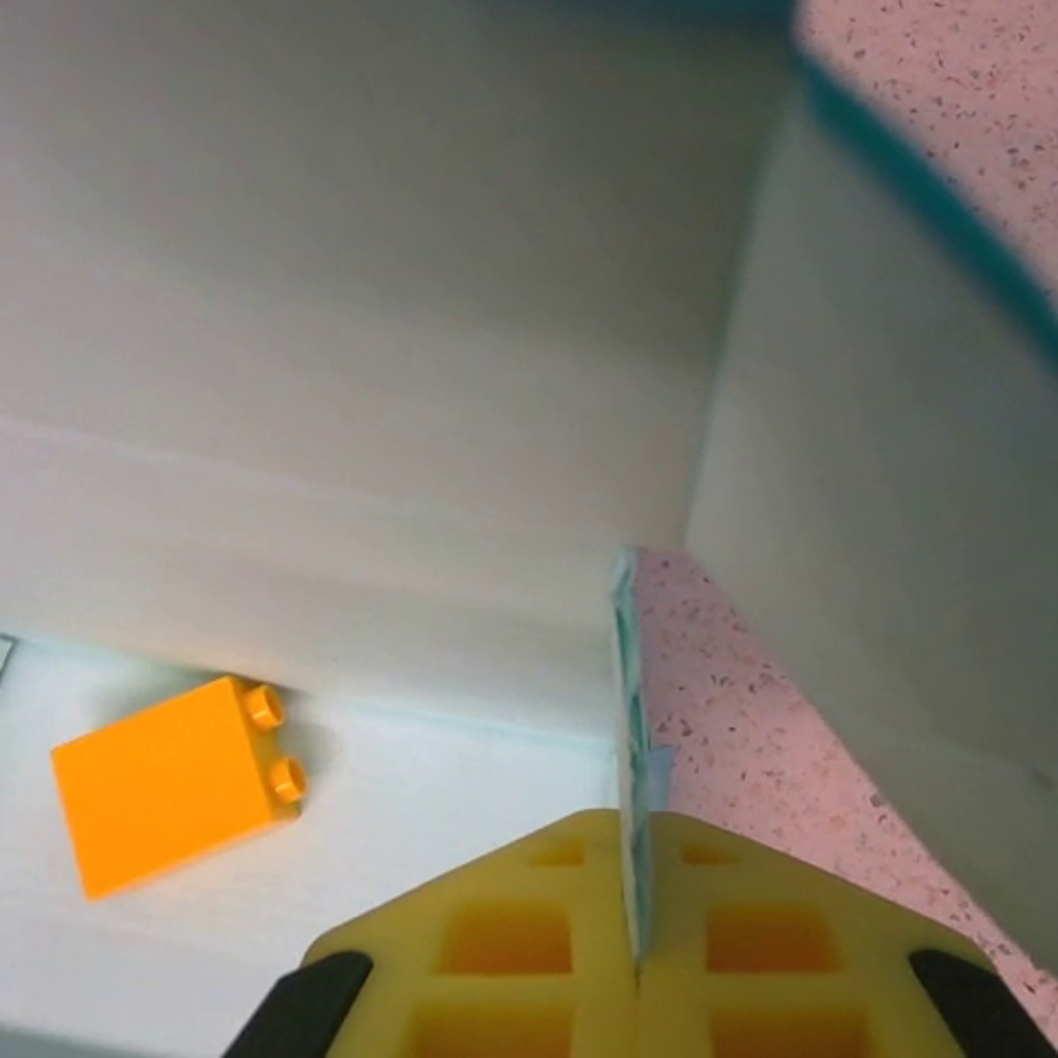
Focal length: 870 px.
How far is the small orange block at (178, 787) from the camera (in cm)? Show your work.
True span ≈ 3.1 cm
Edges: (146, 711), (205, 851)
Span in the image = √((205 - 146)² + (851 - 711)²) = 152 px
Depth = focal length × true span / span in the image = 870 × 3.1 / 152 = 17.7 cm
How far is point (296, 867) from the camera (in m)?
0.19
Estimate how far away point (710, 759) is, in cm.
20.4
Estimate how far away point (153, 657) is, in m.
0.19
